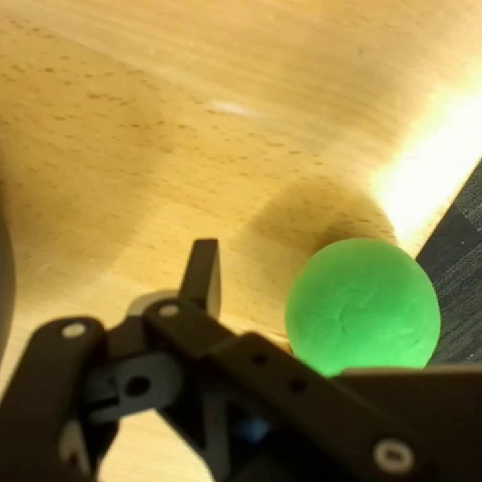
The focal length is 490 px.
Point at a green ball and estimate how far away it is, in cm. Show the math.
Position in the image: (363, 320)
Edge pixels: (285, 312), (437, 298)
Size in the image = √((437 - 285)² + (312 - 298)²) = 153 px
True size ≈ 6.0 cm
Depth = focal length · true size / size in the image = 490 · 6.0 / 153 = 19.2 cm
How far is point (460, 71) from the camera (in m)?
0.195
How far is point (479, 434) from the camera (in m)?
0.080
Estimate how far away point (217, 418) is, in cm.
9.4
